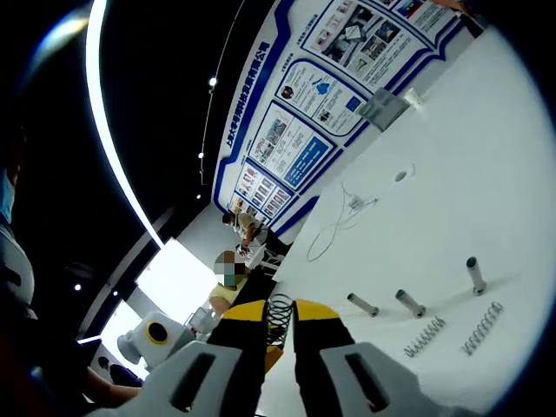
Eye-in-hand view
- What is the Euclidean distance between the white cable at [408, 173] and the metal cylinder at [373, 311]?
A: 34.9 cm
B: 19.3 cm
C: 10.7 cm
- A
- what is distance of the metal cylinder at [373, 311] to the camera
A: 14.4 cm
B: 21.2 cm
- B
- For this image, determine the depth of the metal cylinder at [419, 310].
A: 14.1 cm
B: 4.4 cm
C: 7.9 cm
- A
